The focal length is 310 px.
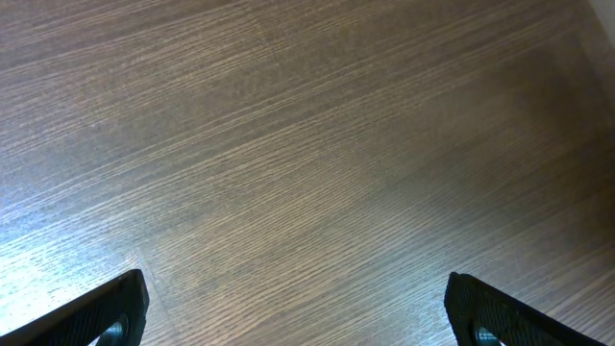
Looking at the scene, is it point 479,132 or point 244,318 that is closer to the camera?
point 244,318

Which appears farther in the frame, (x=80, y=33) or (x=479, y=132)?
(x=479, y=132)

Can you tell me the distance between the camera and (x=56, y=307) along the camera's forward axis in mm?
236

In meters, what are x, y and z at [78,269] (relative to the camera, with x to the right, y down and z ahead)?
(-0.176, 0.076, 0.240)

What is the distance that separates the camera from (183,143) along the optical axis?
0.845 feet

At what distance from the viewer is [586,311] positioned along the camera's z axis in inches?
11.53

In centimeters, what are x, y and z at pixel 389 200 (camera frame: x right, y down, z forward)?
(7.5, 2.5, 27.7)

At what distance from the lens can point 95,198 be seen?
9.66 inches

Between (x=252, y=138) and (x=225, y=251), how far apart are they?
0.10m

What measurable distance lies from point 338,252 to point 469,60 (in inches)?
8.73

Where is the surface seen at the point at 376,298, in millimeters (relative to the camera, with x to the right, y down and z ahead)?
(62, 109, 268)

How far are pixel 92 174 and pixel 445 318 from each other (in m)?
0.32

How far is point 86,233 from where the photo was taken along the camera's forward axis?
0.24 meters

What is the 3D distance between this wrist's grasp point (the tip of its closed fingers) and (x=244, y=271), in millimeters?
175

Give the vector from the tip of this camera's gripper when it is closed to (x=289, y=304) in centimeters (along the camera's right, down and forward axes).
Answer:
(-1.2, 7.5, 16.4)

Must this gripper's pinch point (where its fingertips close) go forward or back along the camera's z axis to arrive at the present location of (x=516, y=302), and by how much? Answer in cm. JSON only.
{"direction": "back", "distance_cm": 2.3}

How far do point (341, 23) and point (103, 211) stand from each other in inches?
10.20

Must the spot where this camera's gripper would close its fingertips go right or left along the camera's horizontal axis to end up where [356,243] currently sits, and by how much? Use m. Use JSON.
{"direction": "right", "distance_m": 0.045}

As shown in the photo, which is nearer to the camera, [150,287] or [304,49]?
[150,287]

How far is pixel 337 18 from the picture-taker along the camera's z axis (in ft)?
0.93

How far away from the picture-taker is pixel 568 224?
0.30 m

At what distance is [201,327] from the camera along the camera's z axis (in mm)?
248

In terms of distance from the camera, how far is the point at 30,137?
242 mm

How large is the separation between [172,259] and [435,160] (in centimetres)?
24.3

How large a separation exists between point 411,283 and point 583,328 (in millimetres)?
176
